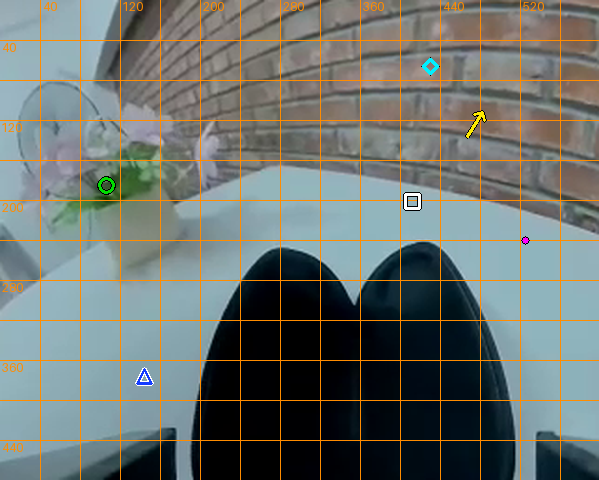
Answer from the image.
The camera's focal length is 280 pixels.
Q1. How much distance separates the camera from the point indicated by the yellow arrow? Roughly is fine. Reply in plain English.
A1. Seen from the camera, the point indicated by the yellow arrow lies at a depth of 33 centimetres.

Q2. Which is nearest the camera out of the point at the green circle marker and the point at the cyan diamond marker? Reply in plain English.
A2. In the depth comparison of the point at the green circle marker and the point at the cyan diamond marker, the closer one is the point at the green circle marker.

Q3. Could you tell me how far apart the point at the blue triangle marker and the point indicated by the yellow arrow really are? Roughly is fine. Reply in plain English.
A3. The segment joining the point at the blue triangle marker and the point indicated by the yellow arrow has a length of 48 centimetres.

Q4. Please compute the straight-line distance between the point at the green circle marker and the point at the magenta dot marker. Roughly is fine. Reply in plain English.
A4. The point at the green circle marker and the point at the magenta dot marker are 43 centimetres apart.

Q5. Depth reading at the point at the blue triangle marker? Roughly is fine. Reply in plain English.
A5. Looking through the camera, the point at the blue triangle marker is about 18 centimetres away.

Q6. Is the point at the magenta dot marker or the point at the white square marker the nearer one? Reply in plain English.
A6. In the comparison between the point at the magenta dot marker and the point at the white square marker, the closer to the camera is the point at the magenta dot marker.

